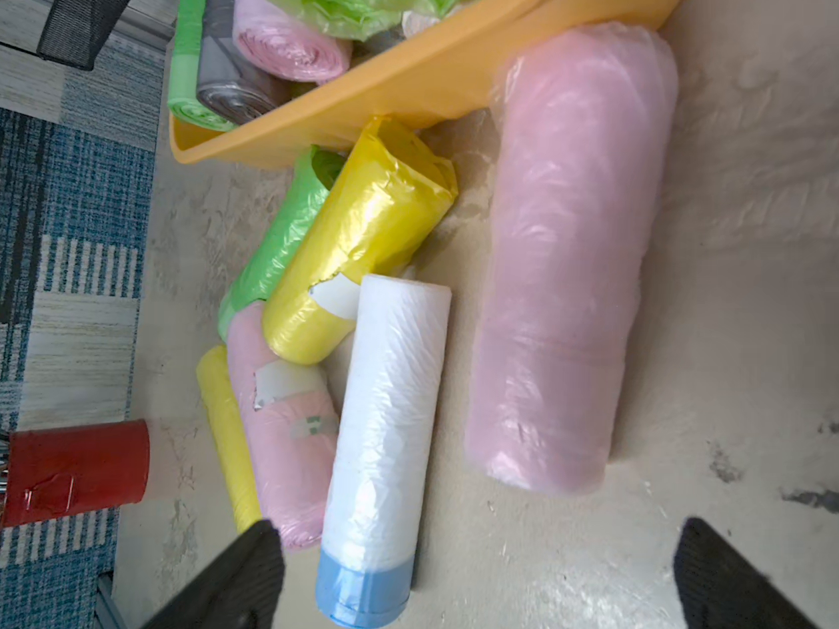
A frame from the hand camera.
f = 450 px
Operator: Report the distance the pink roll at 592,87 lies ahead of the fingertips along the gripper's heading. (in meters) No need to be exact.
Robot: 0.08 m
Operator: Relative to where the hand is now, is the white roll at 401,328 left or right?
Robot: left
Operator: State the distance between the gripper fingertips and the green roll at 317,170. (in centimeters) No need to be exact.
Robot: 21 cm
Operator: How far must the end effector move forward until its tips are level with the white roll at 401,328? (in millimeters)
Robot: 106 mm
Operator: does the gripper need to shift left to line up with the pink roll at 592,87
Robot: no
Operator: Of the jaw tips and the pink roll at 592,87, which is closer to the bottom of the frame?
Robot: the jaw tips
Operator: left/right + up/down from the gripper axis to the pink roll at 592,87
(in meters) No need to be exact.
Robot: right by 0.03 m / up by 0.08 m
